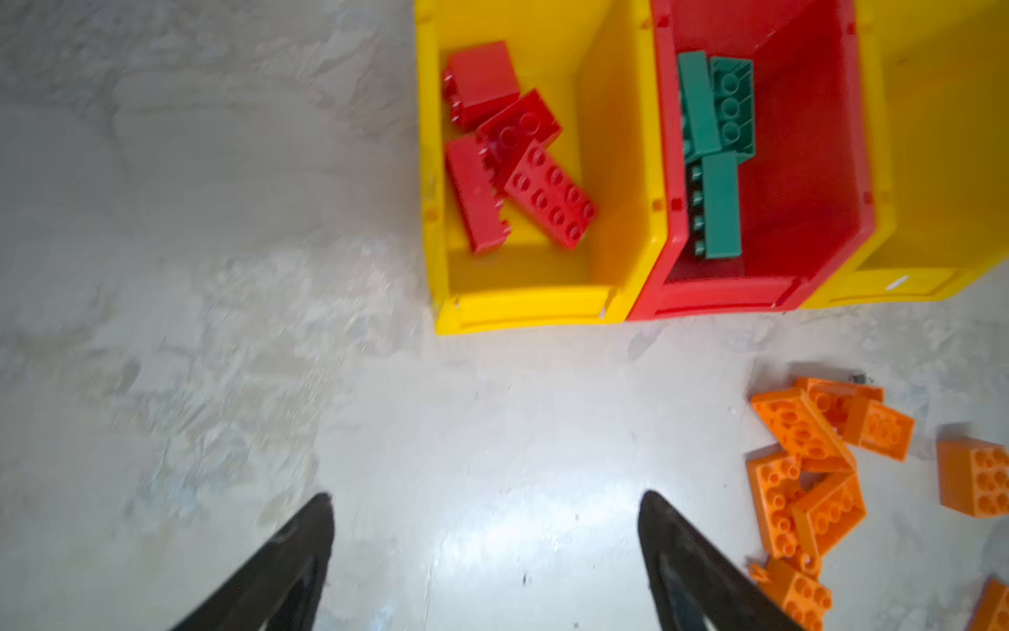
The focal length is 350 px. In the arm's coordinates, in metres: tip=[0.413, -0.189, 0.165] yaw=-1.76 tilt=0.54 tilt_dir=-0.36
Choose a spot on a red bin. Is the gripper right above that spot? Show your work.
Red bin: pixel (807, 215)
Spot straight below the gripper: (457, 400)
Offset right in the image ≈ 0.216 m
Offset up in the image ≈ 0.112 m
Image right, in the arm's axes = (cos(yaw), sin(yaw)) = (cos(-1.76), sin(-1.76)) = (-0.188, -0.982)
Image up, in the arm's axes = (-sin(yaw), cos(yaw)) = (0.982, -0.188)
Move = offset right × image right + offset up × image up = 0.216 × (-0.188, -0.982) + 0.112 × (0.982, -0.188) = (0.069, -0.233) m
Goal = tip + move = (0.413, -0.189) + (0.069, -0.233) = (0.482, -0.422) m
Length of the move = √(0.069² + (-0.233)²) = 0.243 m
Lined up (within 0.02 m)? 0.243 ≥ 0.02, so no
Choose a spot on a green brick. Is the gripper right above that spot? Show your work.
Green brick: pixel (730, 71)
Spot straight below the gripper: (457, 400)
Offset right in the image ≈ 0.189 m
Offset up in the image ≈ 0.213 m
Image right, in the arm's axes = (cos(yaw), sin(yaw)) = (cos(-1.76), sin(-1.76)) = (-0.188, -0.982)
Image up, in the arm's axes = (-sin(yaw), cos(yaw)) = (0.982, -0.188)
Move = offset right × image right + offset up × image up = 0.189 × (-0.188, -0.982) + 0.213 × (0.982, -0.188) = (0.174, -0.226) m
Goal = tip + move = (0.413, -0.189) + (0.174, -0.226) = (0.587, -0.415) m
Length of the move = √(0.174² + (-0.226)²) = 0.285 m
Lined up (within 0.02 m)? 0.285 ≥ 0.02, so no
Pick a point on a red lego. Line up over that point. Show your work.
Red lego: pixel (488, 231)
Spot straight below the gripper: (457, 400)
Offset right in the image ≈ 0.017 m
Offset up in the image ≈ 0.101 m
Image right, in the arm's axes = (cos(yaw), sin(yaw)) = (cos(-1.76), sin(-1.76)) = (-0.188, -0.982)
Image up, in the arm's axes = (-sin(yaw), cos(yaw)) = (0.982, -0.188)
Move = offset right × image right + offset up × image up = 0.017 × (-0.188, -0.982) + 0.101 × (0.982, -0.188) = (0.096, -0.036) m
Goal = tip + move = (0.413, -0.189) + (0.096, -0.036) = (0.509, -0.225) m
Length of the move = √(0.096² + (-0.036)²) = 0.103 m
Lined up to begin with (within 0.02 m)? 0.103 ≥ 0.02, so no
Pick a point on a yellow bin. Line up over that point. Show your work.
Yellow bin: pixel (579, 44)
Spot straight below the gripper: (457, 400)
Offset right in the image ≈ 0.076 m
Offset up in the image ≈ 0.215 m
Image right, in the arm's axes = (cos(yaw), sin(yaw)) = (cos(-1.76), sin(-1.76)) = (-0.188, -0.982)
Image up, in the arm's axes = (-sin(yaw), cos(yaw)) = (0.982, -0.188)
Move = offset right × image right + offset up × image up = 0.076 × (-0.188, -0.982) + 0.215 × (0.982, -0.188) = (0.197, -0.115) m
Goal = tip + move = (0.413, -0.189) + (0.197, -0.115) = (0.610, -0.304) m
Length of the move = √(0.197² + (-0.115)²) = 0.228 m
Lined up to begin with (within 0.02 m)? 0.228 ≥ 0.02, so no
